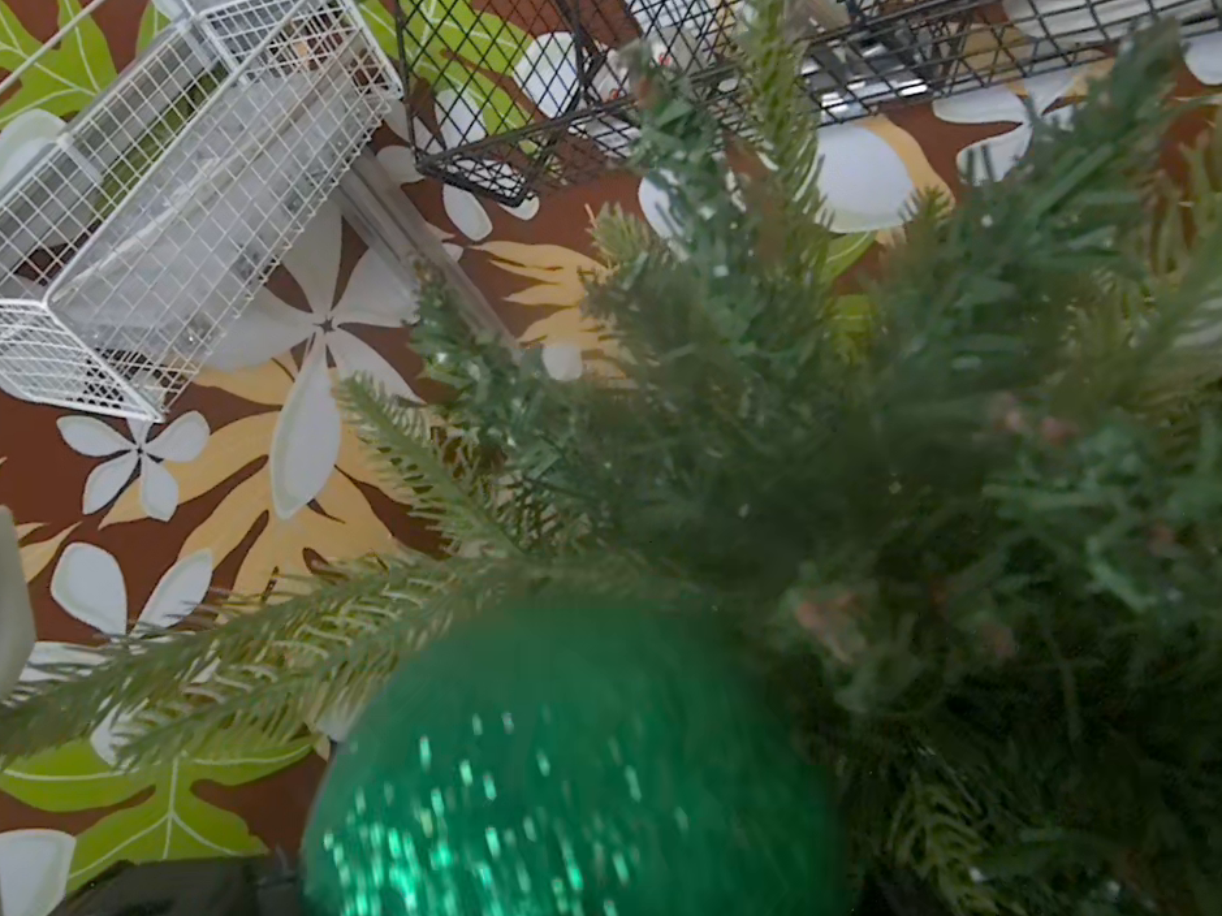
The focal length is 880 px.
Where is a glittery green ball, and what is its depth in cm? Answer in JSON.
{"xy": [577, 906], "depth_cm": 7.4}
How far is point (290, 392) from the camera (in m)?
0.700
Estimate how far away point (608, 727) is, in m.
0.078
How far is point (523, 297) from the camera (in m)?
0.775
